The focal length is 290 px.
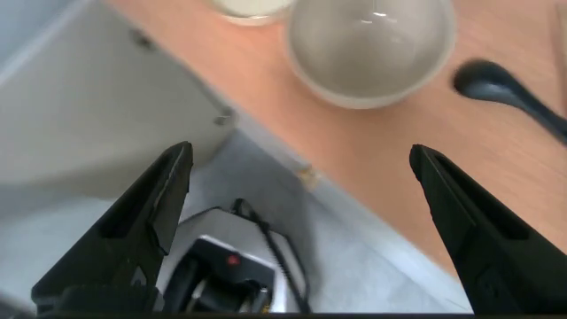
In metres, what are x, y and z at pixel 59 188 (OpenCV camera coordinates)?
(-0.489, 0.057, 0.617)

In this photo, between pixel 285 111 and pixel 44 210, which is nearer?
pixel 285 111

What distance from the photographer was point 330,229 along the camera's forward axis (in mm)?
1052

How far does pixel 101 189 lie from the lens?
71.8 centimetres

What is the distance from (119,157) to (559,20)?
819 millimetres

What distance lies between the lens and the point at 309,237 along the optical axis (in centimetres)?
105.8

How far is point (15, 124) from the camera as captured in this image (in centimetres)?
46.6

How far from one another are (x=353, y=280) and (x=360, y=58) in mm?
875

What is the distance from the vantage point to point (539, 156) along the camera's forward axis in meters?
0.287

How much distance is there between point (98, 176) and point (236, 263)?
0.461 metres

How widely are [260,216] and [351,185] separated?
842 mm

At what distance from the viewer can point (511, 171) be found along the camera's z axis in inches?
11.29

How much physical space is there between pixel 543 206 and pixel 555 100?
0.116 meters

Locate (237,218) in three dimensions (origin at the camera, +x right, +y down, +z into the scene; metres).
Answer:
(-0.157, 0.194, 0.985)

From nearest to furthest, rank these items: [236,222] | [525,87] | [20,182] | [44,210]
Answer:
[525,87], [20,182], [44,210], [236,222]

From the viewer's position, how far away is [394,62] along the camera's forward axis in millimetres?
311

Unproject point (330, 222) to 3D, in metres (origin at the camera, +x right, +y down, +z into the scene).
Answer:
(0.170, 0.225, 1.057)

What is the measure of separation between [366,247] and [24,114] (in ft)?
3.233

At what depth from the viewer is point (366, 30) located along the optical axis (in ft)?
1.027

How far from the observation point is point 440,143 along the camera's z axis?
0.992 ft

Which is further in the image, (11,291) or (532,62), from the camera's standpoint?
(11,291)

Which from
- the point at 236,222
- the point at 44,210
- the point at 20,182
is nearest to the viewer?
the point at 20,182

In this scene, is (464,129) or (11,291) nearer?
(464,129)
